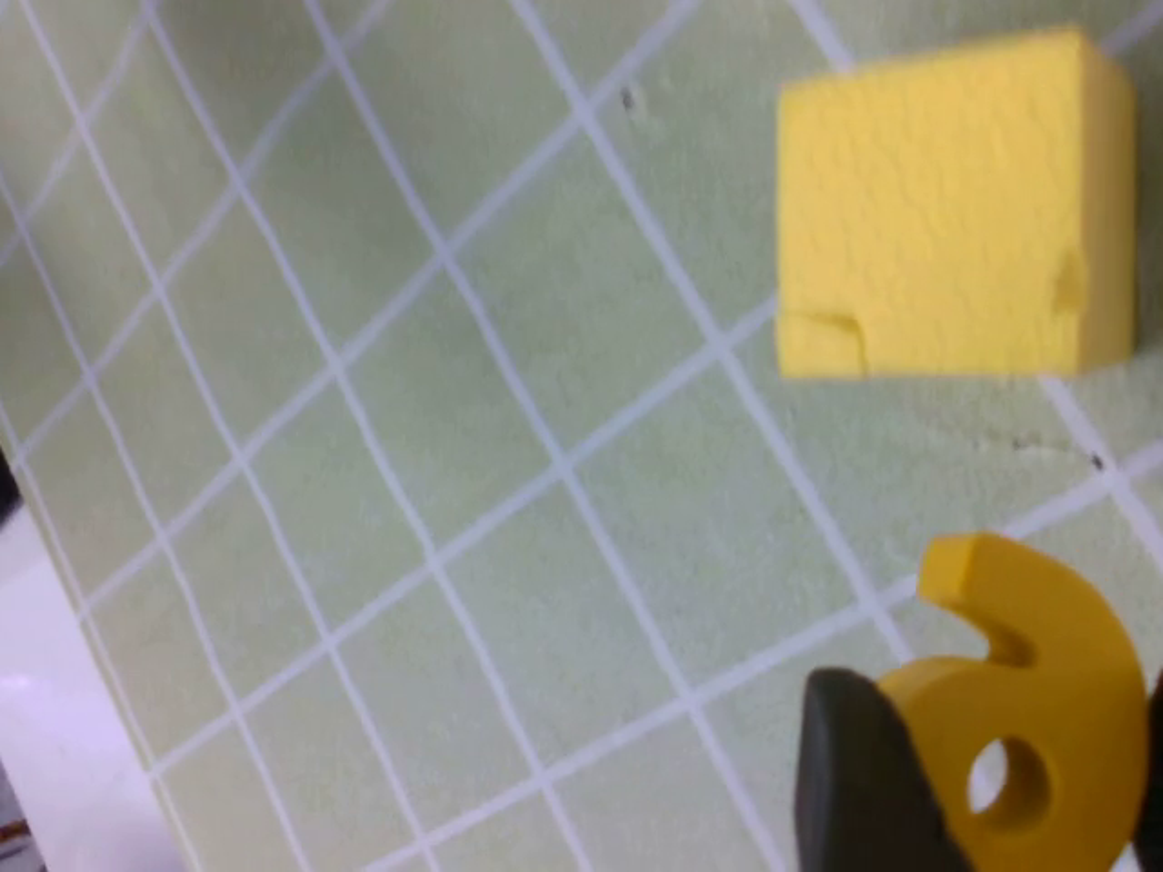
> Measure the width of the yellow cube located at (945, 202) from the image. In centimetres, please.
Around 4.6 centimetres, I'd say.
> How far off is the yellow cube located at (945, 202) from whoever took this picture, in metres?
I'd estimate 0.124 metres.
